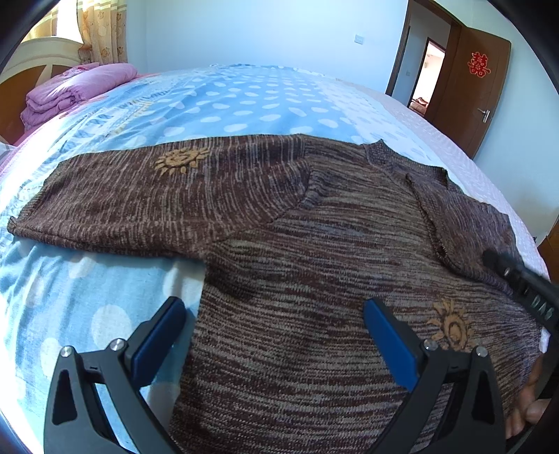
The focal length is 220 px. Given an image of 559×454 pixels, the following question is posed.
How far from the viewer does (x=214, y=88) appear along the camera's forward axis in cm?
39.4

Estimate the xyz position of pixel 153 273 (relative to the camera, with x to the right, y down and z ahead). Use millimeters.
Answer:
(-71, 21, 113)

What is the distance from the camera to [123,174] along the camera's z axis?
0.540 ft

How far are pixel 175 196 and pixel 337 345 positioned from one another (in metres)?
0.149

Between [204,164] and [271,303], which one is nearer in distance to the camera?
[271,303]

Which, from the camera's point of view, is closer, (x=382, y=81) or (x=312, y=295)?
(x=312, y=295)

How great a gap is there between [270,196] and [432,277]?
0.451 feet

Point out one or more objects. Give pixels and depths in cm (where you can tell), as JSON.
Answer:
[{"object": "blue dotted sheet", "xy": [245, 104], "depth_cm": 32.5}, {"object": "brown knit sweater", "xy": [314, 265], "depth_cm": 12.0}, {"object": "folded pink quilt", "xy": [76, 87]}, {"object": "open brown door", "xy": [468, 90]}]

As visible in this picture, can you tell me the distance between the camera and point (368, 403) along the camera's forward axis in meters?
0.072

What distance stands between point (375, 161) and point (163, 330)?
0.841 feet

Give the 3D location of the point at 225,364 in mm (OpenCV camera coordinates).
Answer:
(-21, 57, 83)

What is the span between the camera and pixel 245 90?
0.393 m

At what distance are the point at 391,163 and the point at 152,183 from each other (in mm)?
256

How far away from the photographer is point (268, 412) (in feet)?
0.229

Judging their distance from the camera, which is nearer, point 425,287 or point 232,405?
point 232,405

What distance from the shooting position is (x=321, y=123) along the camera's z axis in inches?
11.05

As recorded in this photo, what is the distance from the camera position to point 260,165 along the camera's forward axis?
0.603 ft

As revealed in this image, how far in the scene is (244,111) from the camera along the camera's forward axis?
298 mm
